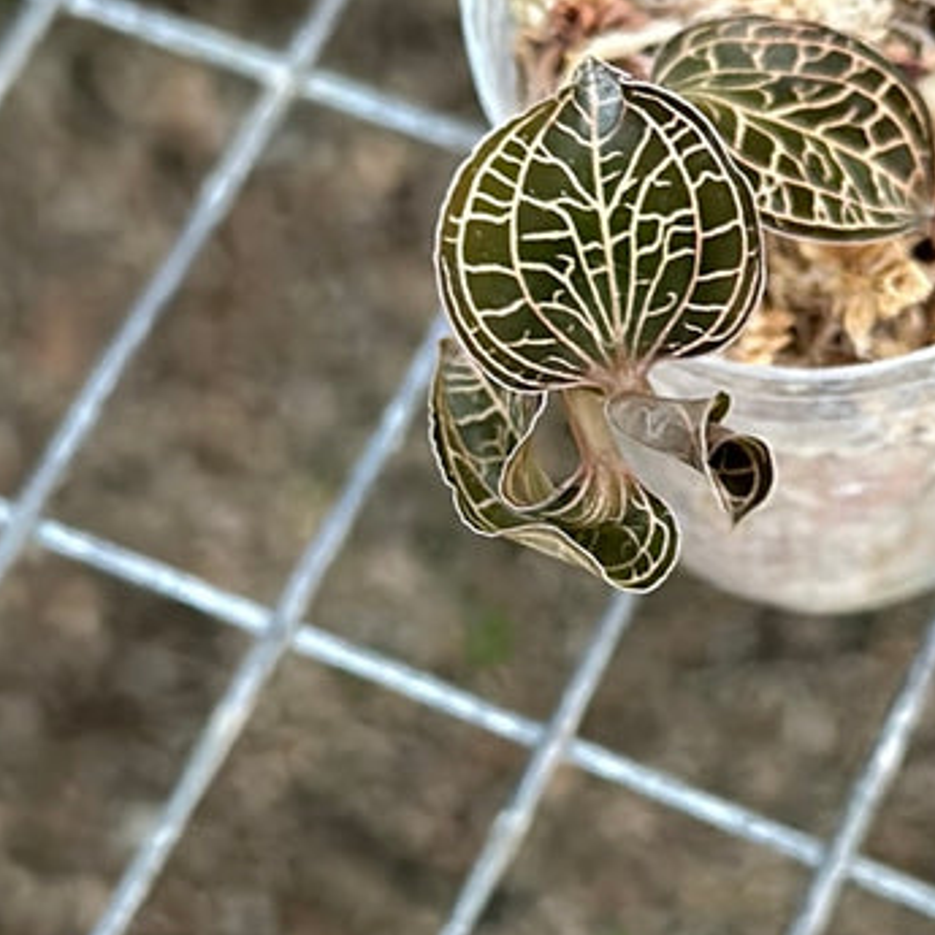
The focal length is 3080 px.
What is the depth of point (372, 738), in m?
0.352
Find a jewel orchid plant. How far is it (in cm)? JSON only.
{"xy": [649, 272], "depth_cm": 24.3}
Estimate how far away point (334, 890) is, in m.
0.346
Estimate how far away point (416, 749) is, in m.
0.351
